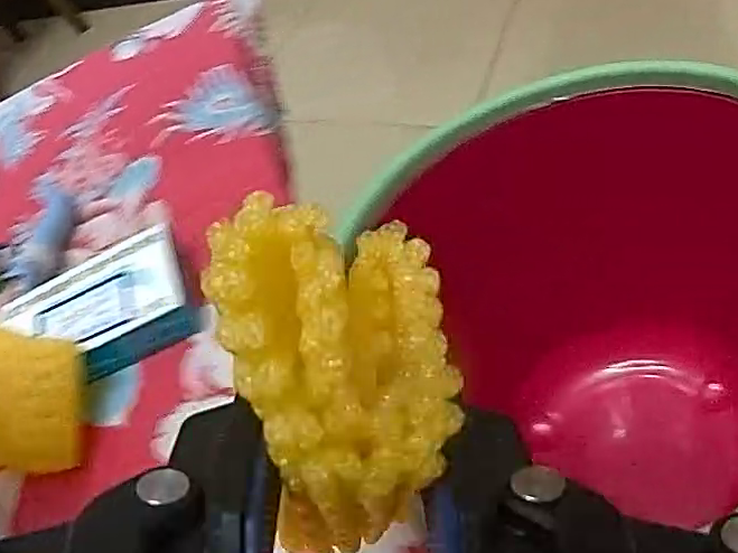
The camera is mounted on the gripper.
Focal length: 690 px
The breadth of the yellow knitted scrap at (351, 385) is about 29 mm.
The yellow knitted scrap at (351, 385) appears at a camera distance of 88 mm.
